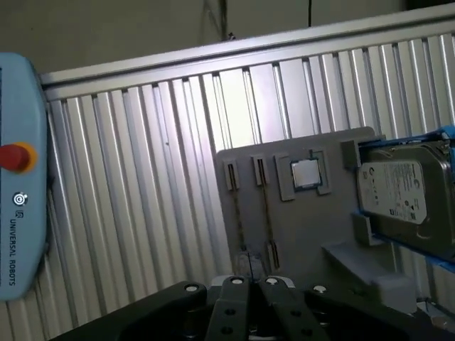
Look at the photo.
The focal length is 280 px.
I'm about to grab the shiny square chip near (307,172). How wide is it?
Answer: 33 millimeters
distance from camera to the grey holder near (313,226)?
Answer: 358 millimeters
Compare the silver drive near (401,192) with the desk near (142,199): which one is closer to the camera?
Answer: the silver drive
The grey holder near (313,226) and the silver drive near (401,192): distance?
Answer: 118 millimeters
